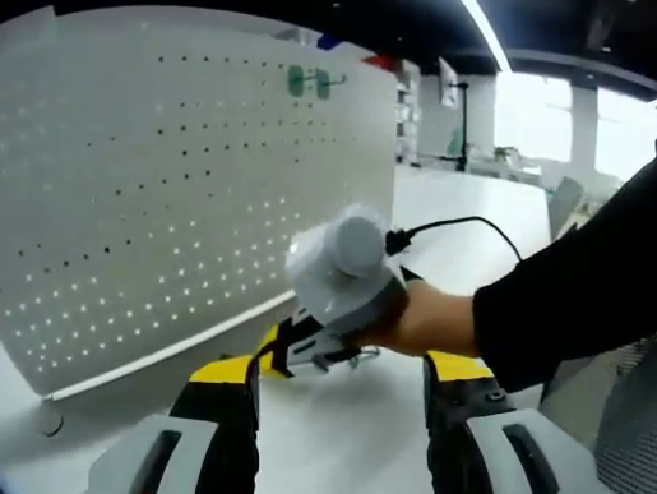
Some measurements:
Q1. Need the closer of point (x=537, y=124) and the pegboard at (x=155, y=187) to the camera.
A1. the pegboard at (x=155, y=187)

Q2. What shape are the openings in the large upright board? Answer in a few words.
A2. Small and roughly square

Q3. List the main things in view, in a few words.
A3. Perforated board, white table, gripper fingers, a person's arm, a white device, a black cable, windows

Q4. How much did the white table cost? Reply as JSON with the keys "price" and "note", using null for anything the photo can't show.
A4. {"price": null, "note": "The photo can't show what the table cost."}

